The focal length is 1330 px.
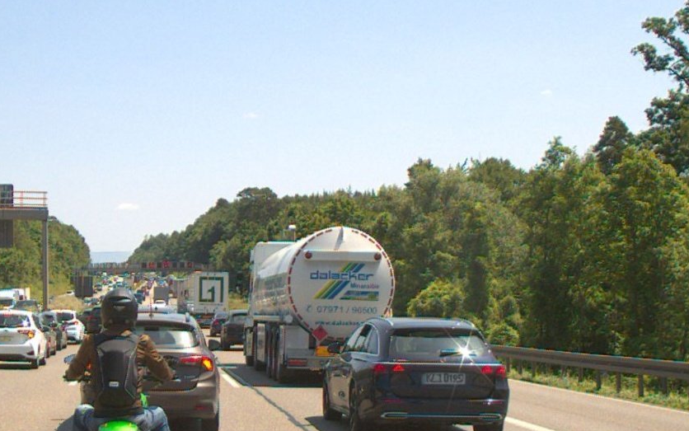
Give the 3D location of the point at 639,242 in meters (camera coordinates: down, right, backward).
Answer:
(1.18, 12.62, -59.29)

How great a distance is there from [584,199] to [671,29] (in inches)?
868

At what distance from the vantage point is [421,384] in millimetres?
15714

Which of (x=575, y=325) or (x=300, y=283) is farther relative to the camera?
(x=575, y=325)

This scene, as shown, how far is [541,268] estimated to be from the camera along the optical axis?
7023 cm

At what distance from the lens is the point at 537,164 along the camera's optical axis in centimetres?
7048

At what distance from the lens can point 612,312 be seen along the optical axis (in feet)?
241

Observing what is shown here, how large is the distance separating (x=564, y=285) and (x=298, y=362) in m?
43.5

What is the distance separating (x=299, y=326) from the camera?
28859 mm

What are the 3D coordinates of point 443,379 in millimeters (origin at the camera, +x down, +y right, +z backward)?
(1842, 1163, -15807)

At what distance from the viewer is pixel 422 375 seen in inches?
620

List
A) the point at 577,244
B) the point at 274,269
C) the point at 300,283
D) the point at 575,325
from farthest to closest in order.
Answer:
the point at 575,325 > the point at 577,244 > the point at 274,269 > the point at 300,283

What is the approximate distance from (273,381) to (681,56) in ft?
188

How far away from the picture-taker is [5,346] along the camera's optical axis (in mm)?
33951

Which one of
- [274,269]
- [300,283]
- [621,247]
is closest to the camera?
[300,283]

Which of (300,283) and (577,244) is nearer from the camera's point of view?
(300,283)

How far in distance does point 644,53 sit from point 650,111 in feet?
10.8

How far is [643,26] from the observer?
82.6 m

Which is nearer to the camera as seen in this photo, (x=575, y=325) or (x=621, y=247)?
(x=621, y=247)

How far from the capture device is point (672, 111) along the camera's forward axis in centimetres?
8036

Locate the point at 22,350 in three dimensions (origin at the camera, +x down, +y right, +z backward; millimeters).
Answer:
(3348, -8386, -34011)

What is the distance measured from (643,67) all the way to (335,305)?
55308mm

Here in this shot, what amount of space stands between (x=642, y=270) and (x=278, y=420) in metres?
45.7
